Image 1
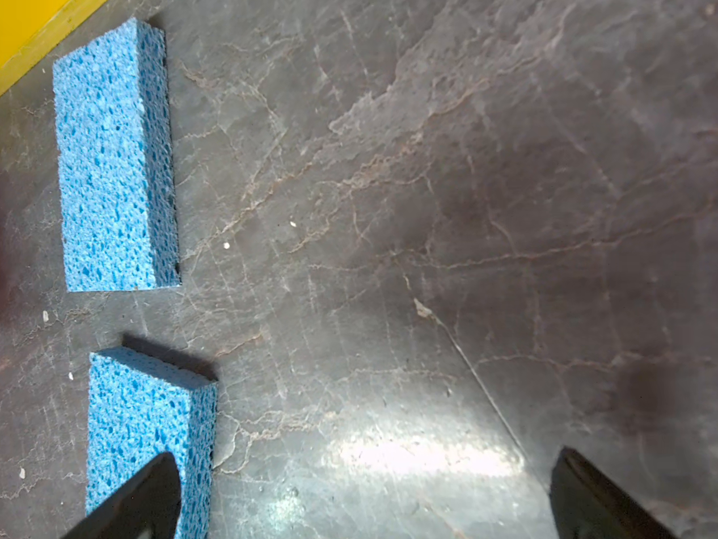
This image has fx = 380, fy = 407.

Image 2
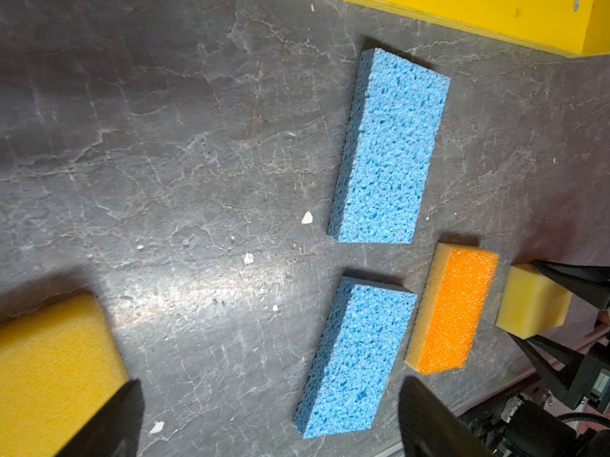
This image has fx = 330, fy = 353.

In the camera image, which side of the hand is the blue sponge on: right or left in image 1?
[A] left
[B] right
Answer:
A
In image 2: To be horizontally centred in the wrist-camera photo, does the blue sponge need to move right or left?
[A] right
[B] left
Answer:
B
